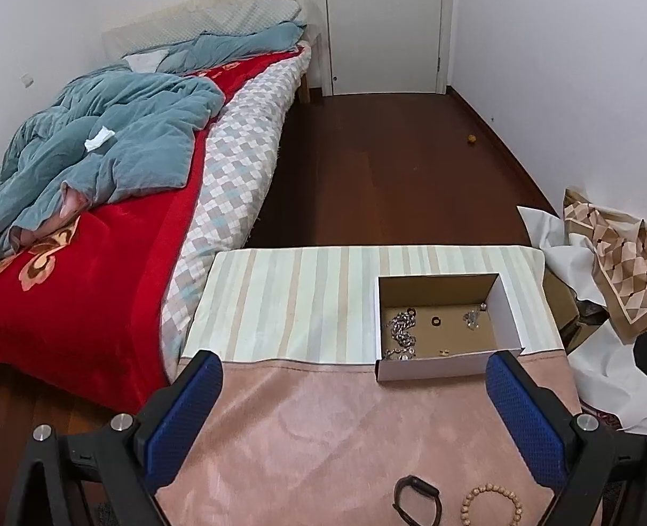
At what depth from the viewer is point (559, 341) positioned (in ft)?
1.30

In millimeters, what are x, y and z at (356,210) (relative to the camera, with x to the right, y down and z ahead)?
(134, -216, 1328)

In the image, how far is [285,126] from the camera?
1.92 m

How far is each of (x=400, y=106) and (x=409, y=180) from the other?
0.93 metres

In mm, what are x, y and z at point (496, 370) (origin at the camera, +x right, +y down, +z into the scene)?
(58, 37, 96)

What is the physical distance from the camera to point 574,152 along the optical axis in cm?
90.5

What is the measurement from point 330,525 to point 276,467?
3.84 inches

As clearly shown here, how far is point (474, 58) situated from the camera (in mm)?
1596

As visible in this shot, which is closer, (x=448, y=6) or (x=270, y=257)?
(x=270, y=257)

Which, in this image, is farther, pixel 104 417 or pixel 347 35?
pixel 347 35

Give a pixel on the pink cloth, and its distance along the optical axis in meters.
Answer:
(323, 430), 0.369 meters

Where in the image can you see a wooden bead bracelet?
(491, 510)

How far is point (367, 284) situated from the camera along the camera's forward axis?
510 mm

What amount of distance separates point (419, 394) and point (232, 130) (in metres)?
0.81

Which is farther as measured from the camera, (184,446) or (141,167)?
(141,167)

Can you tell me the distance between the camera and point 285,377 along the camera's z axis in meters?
0.42

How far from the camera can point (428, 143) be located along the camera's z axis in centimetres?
166.3

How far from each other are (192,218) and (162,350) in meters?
0.28

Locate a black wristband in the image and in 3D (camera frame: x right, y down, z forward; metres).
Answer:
(417, 504), at (0.101, 0.280, 0.291)

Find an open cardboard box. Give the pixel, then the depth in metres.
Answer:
(506, 319), 0.380 metres

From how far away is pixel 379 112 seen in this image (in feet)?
6.49
